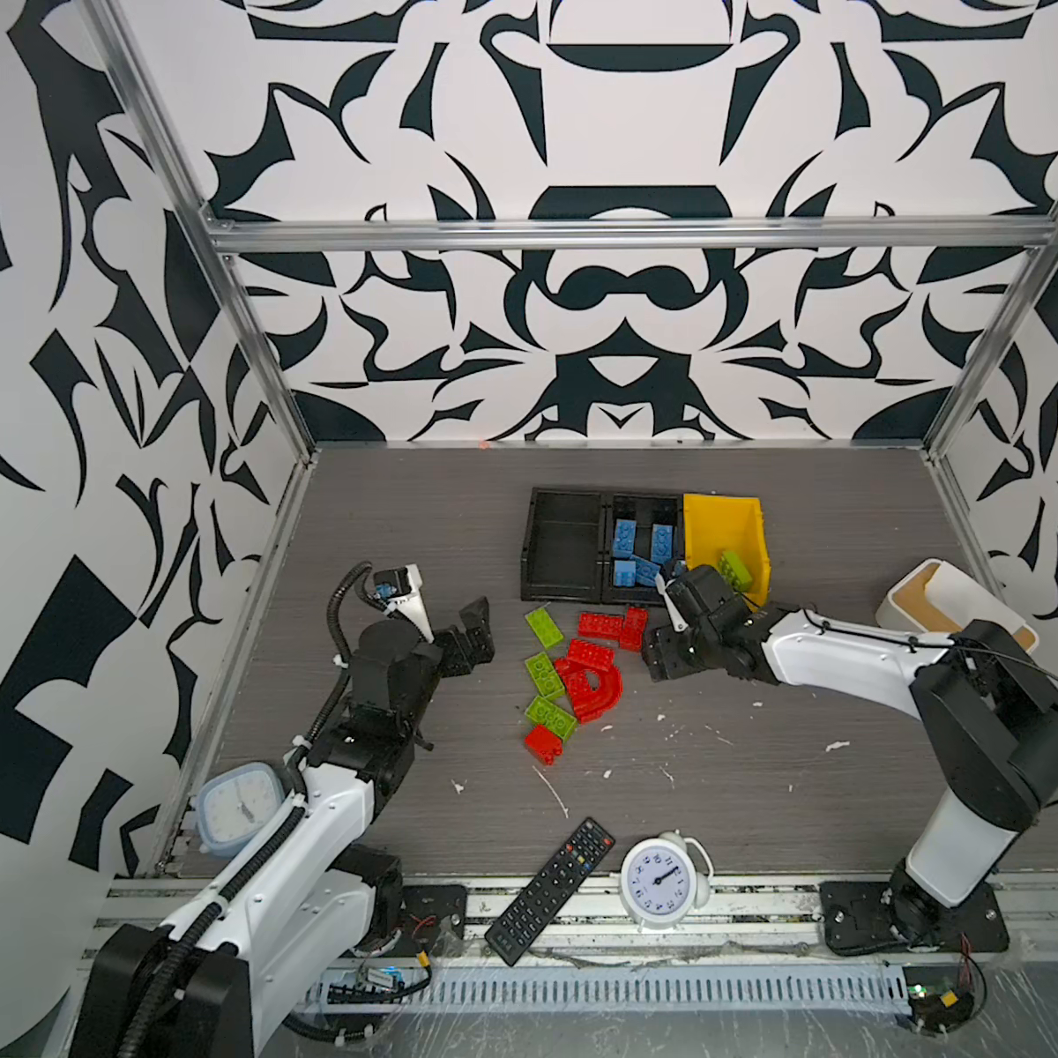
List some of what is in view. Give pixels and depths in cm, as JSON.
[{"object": "red lego brick", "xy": [599, 625], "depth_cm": 98.1}, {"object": "white alarm clock", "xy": [664, 880], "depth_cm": 75.7}, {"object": "red lego arch piece", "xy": [593, 682], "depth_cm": 94.1}, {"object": "white cable duct", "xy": [878, 982], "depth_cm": 72.3}, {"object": "small red lego brick", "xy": [543, 743], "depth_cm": 87.8}, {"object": "green flat lego plate", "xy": [540, 621], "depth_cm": 100.2}]
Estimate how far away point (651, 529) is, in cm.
109.1
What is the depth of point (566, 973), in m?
0.72
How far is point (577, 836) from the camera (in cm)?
80.8
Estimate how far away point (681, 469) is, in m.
1.25
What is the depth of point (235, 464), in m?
1.06
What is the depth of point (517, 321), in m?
1.09
